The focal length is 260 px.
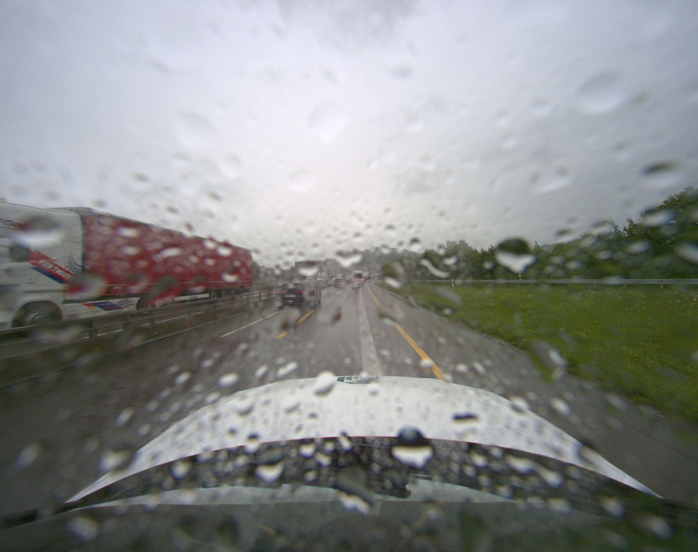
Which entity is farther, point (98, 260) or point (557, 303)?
point (557, 303)

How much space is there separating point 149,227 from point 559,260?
124 ft

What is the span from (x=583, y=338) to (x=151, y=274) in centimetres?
1541

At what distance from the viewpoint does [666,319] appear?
23.0 ft

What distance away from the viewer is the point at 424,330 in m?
7.37

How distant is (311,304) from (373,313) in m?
3.19

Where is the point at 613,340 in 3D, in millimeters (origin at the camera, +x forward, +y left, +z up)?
(5985, -6163, -1466)

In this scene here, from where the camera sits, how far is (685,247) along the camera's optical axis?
18.4m

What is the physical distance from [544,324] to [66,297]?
15017 mm

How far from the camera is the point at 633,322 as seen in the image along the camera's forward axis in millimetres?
6862

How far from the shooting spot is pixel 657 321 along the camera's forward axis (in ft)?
22.5

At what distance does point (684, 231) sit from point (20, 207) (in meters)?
36.9

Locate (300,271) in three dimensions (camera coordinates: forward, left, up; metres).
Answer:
(12.65, 2.25, 0.22)

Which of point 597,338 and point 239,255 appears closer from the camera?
point 597,338

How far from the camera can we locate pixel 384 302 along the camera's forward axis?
1606cm

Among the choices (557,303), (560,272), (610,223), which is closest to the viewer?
(557,303)

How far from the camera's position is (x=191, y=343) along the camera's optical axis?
8.20m

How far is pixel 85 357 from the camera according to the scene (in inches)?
203

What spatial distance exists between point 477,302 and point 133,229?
1665cm

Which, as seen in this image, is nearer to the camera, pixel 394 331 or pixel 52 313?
pixel 394 331

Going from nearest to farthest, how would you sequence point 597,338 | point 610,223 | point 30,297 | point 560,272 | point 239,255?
point 597,338, point 30,297, point 239,255, point 610,223, point 560,272

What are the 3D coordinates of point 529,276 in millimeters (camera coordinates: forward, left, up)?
(31648, -22120, -12)

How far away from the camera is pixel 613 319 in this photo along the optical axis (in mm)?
7435
